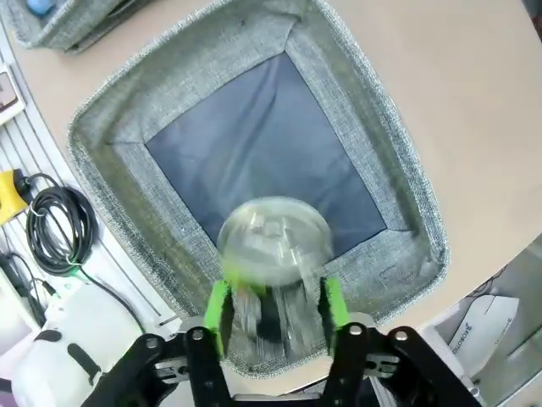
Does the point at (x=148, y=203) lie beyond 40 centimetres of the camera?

No.

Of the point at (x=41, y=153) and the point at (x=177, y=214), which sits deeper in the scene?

The point at (x=41, y=153).

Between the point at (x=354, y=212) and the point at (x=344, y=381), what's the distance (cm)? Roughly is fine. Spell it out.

Twenty-three centimetres.

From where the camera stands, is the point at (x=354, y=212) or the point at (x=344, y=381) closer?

The point at (x=344, y=381).

